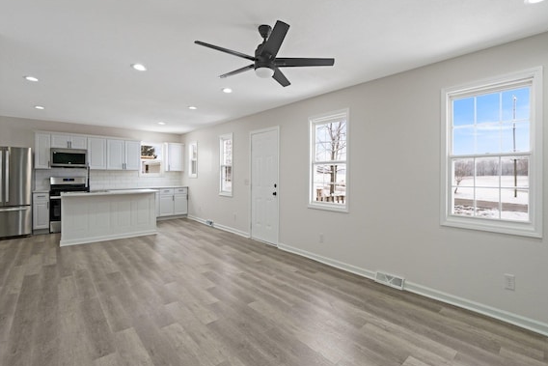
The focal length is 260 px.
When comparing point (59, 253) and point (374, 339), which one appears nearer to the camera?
point (374, 339)

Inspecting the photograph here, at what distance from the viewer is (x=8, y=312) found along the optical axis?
8.49 ft

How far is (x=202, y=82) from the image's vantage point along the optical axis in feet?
12.0

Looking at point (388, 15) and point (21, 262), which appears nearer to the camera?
point (388, 15)

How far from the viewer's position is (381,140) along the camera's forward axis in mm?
3406

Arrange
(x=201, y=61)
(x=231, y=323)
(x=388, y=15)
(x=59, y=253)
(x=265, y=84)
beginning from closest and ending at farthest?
(x=388, y=15) < (x=231, y=323) < (x=201, y=61) < (x=265, y=84) < (x=59, y=253)

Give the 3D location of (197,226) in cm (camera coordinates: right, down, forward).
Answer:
(-194, 109, 675)

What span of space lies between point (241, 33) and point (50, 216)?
6291mm

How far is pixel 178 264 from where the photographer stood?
3978 mm

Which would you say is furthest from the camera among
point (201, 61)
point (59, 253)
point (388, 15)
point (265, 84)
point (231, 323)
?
point (59, 253)

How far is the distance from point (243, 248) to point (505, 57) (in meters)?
4.37

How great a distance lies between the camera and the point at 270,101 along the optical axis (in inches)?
182

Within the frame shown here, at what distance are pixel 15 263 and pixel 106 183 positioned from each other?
354 centimetres

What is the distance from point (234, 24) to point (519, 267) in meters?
3.37

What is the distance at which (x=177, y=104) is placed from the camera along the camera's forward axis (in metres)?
4.86

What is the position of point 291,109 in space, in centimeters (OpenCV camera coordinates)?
(32, -132, 468)

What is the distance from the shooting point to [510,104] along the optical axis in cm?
255

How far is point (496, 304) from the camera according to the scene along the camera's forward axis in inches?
101

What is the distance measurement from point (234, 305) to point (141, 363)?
39.1 inches

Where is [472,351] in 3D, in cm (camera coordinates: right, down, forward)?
(155, 132, 208)

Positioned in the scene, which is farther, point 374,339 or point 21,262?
point 21,262

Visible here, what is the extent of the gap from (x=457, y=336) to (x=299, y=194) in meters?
2.78

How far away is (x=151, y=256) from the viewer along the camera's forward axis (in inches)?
171
